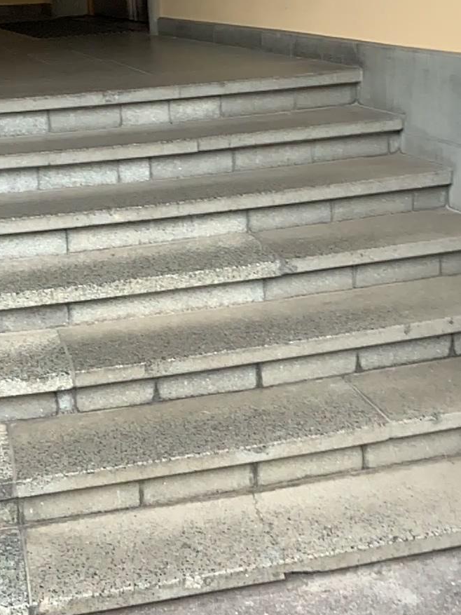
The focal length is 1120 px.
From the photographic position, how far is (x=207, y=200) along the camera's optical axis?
12.3 ft

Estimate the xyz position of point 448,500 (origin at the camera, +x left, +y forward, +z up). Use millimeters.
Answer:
(-548, 2830, -484)

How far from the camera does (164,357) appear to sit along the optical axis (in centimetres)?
320

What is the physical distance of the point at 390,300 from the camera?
11.2ft

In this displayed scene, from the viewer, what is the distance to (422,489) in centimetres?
287

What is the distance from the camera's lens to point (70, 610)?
250 cm

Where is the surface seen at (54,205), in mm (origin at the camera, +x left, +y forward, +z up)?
(578, 3650, 334)

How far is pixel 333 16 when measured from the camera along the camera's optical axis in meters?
4.55

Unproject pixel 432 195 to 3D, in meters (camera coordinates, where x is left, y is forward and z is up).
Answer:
(-0.71, 3.90, 0.39)

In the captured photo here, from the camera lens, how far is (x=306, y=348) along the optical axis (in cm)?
325

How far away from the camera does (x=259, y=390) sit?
3123 millimetres

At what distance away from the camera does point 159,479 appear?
2.87 metres
